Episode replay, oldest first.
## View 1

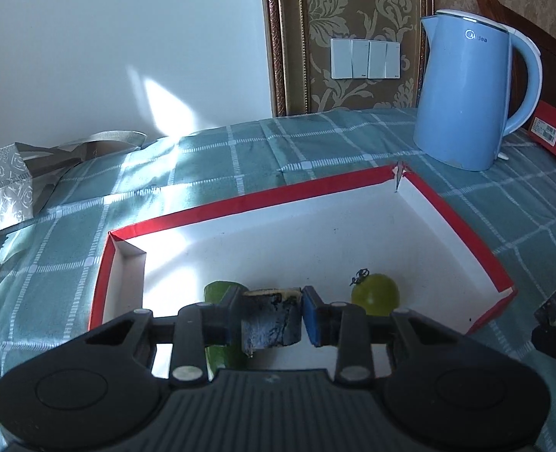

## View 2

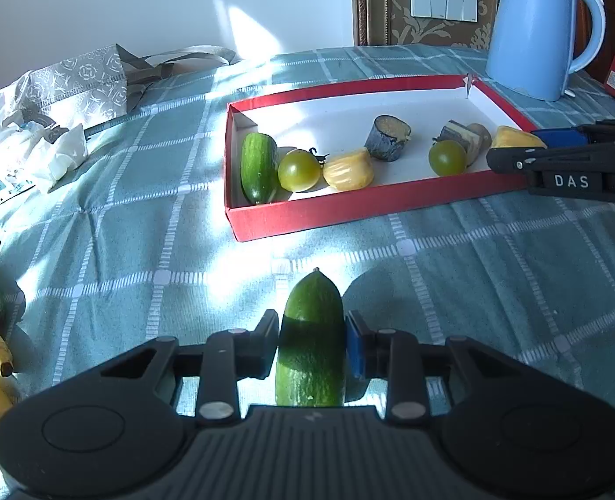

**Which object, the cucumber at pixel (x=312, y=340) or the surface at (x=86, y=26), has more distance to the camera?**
The surface at (x=86, y=26)

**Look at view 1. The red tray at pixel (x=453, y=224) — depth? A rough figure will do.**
About 230 mm

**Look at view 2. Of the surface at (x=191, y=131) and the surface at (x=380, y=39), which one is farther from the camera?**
The surface at (x=380, y=39)

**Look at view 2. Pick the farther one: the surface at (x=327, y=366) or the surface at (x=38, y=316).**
The surface at (x=38, y=316)

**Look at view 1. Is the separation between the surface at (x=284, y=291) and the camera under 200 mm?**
Yes

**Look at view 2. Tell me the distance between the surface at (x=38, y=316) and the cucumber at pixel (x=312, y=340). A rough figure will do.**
About 252 mm

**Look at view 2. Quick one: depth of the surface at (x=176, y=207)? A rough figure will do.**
About 277 mm

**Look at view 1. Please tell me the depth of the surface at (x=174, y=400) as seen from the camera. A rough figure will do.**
About 50 mm

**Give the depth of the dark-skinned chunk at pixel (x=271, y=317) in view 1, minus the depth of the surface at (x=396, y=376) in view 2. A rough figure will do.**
60 mm

